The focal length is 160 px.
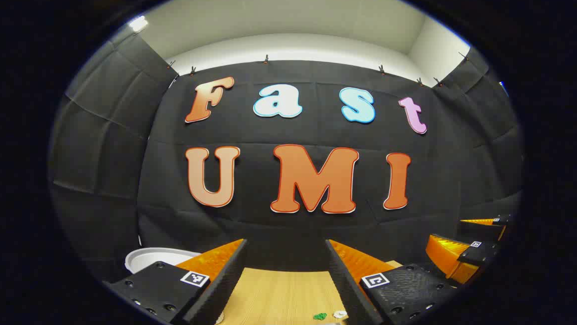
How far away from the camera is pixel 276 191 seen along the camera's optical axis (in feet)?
1.996

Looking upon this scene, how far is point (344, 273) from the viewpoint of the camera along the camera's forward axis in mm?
72

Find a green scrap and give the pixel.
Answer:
(320,316)

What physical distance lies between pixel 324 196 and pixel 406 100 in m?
0.797

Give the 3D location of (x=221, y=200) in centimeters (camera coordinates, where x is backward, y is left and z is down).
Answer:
(-61.4, 28.1, 18.3)

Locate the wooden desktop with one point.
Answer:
(280, 295)

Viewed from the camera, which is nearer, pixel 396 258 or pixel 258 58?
pixel 396 258

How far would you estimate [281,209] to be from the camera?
594mm

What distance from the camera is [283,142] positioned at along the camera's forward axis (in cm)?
64.1

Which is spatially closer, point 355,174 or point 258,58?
point 355,174

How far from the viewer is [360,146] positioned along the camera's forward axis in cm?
63.2

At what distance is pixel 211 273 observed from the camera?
2.62 inches

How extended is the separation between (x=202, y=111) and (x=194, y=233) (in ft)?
2.340

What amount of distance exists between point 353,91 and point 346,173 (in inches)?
19.26

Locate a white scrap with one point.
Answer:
(339, 313)

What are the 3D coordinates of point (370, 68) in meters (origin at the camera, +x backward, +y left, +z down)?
(-0.783, -0.549, -0.720)

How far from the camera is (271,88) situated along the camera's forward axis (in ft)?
2.433

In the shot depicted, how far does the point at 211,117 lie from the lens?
71.6cm

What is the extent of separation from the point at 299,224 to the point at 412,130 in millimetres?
785

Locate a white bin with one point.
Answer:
[155,257]

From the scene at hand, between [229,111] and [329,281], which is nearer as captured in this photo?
[329,281]
